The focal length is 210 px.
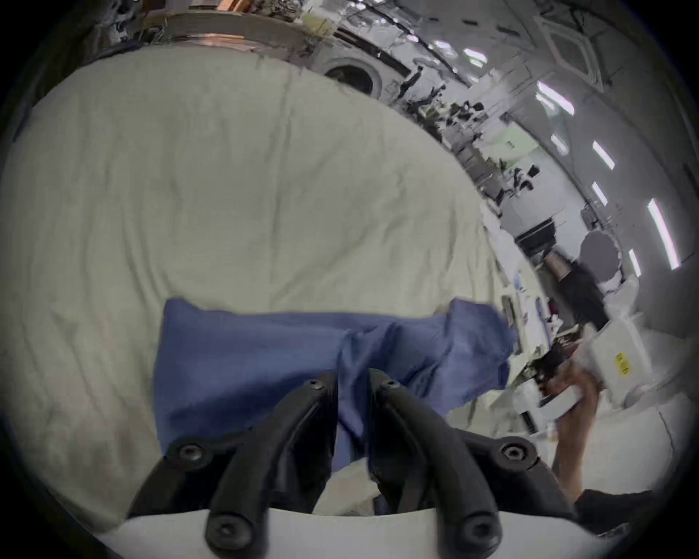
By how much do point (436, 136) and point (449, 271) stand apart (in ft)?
14.516

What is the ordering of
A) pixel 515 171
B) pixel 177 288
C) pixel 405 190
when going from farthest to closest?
pixel 515 171, pixel 405 190, pixel 177 288

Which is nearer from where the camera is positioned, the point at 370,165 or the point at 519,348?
the point at 370,165

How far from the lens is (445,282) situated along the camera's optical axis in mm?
308

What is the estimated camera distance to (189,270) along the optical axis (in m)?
0.125

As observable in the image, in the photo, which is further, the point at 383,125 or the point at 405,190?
the point at 383,125

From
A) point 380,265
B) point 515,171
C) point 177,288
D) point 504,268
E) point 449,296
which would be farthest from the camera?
point 515,171

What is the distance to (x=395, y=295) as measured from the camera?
234mm

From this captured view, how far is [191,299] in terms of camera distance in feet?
0.395

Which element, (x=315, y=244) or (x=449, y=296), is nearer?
(x=315, y=244)

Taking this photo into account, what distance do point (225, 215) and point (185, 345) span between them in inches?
4.44

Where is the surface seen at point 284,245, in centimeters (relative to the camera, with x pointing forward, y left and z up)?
(17.9, 5.9, 3.1)

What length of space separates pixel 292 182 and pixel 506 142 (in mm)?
5890

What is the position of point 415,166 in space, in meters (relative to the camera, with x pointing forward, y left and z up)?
(0.453, -0.165, 0.284)

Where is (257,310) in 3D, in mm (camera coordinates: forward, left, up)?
(148, 70, -24)

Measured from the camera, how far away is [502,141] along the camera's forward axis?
11.111 feet

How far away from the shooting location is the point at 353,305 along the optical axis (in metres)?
0.197

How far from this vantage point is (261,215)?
0.177m

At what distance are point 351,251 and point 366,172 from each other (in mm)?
168

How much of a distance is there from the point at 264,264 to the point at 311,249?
0.050 metres

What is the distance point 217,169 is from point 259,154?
0.058m

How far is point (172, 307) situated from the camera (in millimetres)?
110

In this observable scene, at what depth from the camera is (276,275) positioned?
0.167 meters
